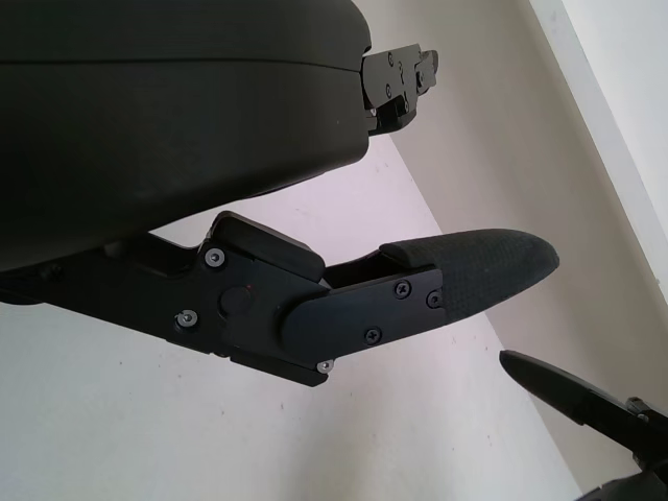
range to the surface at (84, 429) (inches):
6.2
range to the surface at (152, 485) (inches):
6.6
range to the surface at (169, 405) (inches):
7.4
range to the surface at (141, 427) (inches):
6.8
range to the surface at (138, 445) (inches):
6.7
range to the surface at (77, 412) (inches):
6.2
